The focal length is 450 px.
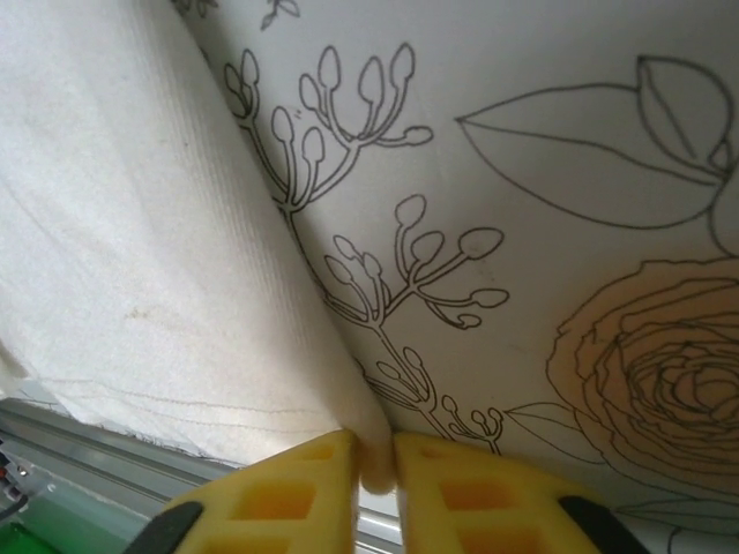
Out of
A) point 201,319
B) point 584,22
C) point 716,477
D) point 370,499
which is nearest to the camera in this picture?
point 584,22

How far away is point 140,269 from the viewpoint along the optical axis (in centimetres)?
8.5

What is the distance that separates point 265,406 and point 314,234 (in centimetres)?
4.3

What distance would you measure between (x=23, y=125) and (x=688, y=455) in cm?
11.5

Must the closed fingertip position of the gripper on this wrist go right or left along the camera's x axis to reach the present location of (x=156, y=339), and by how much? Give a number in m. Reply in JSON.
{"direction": "left", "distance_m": 0.048}

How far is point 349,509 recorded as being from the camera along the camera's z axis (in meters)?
0.063

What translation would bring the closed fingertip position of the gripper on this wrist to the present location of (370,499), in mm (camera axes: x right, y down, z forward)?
(-2, 20, 18)

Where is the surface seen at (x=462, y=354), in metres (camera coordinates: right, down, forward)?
(0.014, 0.012, 0.069)

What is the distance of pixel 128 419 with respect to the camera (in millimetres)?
132

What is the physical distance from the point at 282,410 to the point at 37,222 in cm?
6.5

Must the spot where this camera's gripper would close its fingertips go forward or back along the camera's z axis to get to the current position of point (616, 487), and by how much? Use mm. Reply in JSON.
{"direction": "back", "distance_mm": 23}

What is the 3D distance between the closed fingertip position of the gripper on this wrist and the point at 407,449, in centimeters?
1.6

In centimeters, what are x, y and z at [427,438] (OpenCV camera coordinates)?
(1.0, 3.0, 8.4)

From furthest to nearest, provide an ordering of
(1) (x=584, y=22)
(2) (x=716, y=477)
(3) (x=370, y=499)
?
(3) (x=370, y=499) > (2) (x=716, y=477) > (1) (x=584, y=22)

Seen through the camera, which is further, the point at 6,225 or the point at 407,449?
the point at 6,225

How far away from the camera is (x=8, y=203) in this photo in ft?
0.307

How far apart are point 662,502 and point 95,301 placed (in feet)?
0.380

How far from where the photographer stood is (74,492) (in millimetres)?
294

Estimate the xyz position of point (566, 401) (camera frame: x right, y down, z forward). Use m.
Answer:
(0.028, 0.018, 0.065)

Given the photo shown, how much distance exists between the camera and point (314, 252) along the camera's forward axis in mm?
71

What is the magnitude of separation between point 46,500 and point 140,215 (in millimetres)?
430

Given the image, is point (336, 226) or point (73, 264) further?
point (73, 264)

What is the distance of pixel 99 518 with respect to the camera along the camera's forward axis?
1.005 ft

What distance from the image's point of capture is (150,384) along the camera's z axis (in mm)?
110

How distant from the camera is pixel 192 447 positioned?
0.418ft

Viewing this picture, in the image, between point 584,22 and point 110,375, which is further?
point 110,375
